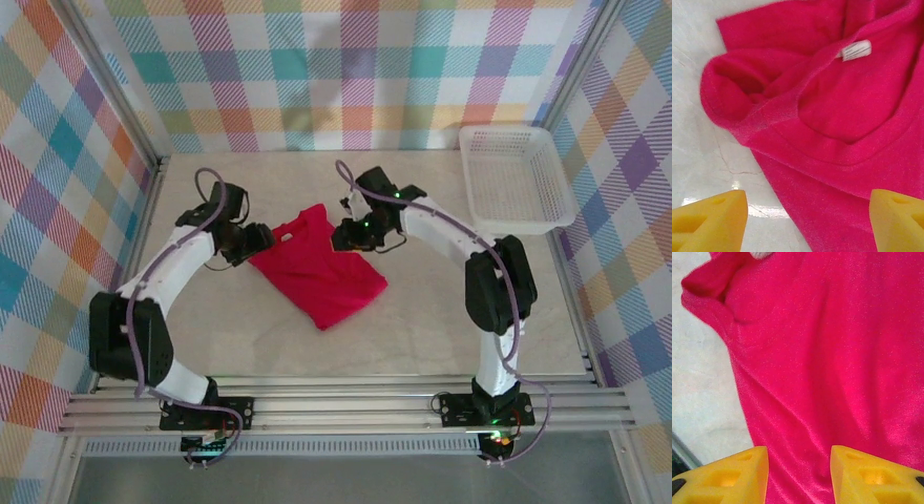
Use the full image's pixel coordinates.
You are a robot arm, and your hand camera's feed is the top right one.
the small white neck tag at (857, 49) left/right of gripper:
right
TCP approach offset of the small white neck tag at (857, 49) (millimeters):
121
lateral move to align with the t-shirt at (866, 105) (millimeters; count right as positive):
50
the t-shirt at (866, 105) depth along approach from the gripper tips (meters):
0.105
